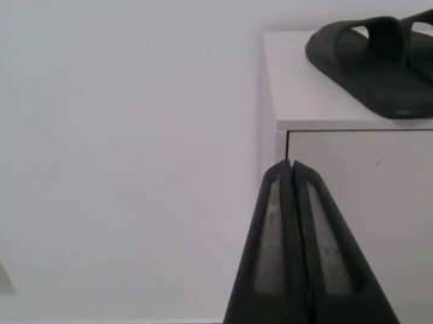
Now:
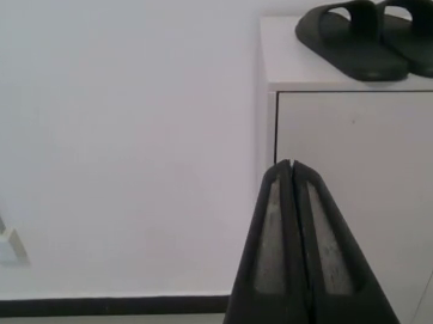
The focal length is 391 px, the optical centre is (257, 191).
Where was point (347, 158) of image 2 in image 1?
[368, 204]
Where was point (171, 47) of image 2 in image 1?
[165, 64]
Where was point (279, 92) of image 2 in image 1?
[289, 131]
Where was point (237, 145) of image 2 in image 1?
[238, 170]
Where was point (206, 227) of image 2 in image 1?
[204, 256]
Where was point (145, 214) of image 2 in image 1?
[138, 242]
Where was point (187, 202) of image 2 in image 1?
[183, 230]
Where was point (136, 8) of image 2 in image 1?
[126, 21]
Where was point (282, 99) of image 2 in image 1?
[293, 139]
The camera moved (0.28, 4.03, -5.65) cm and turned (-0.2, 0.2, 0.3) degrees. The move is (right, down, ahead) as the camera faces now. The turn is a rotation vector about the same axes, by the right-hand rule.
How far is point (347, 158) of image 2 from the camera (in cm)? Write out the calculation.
Same point in image 1: (368, 204)
Lens distortion: small
Corrected for the turn = (368, 204) rotated by (0.2, -0.2, -0.3) degrees = (367, 202)
Parallax in y = 202 - 158 = 44 px
Pixels from centre = 202 - 191 = 11 px
Depth = (focal length * move down - pixels from centre * move ahead) / parallax = (391 * 4.03 - 11 * (-5.65)) / 44 = (1575.73 - (-62.15)) / 44 = 1637.88 / 44 = 37.2 cm
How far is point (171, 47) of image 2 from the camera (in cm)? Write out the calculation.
Same point in image 1: (165, 64)
Lens distortion: small
Corrected for the turn = (165, 64) rotated by (0.2, -0.2, -0.3) degrees = (163, 63)
Parallax in y = 63 - 47 = 16 px
Pixels from centre = 63 - 191 = -128 px
Depth = (focal length * move down - pixels from centre * move ahead) / parallax = (391 * 4.03 - (-128) * (-5.65)) / 16 = (1575.73 - 723.2) / 16 = 852.53 / 16 = 53.3 cm
